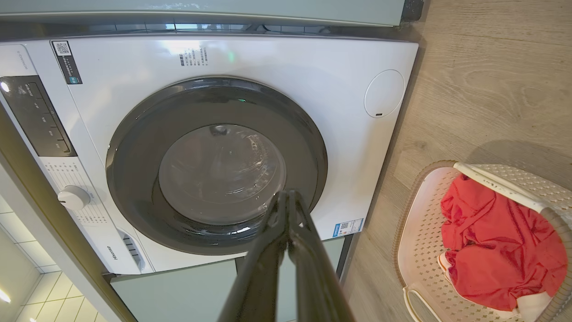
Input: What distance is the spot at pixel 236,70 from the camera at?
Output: 43.5 centimetres.
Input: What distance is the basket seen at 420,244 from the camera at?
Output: 47.3 centimetres.
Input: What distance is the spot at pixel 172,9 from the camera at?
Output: 37.5 centimetres.
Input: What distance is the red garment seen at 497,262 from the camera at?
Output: 35.0 centimetres.
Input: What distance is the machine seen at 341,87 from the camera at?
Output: 50.6 centimetres.
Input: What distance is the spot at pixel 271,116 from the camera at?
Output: 46.7 centimetres.
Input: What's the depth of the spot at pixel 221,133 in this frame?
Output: 50.1 centimetres.
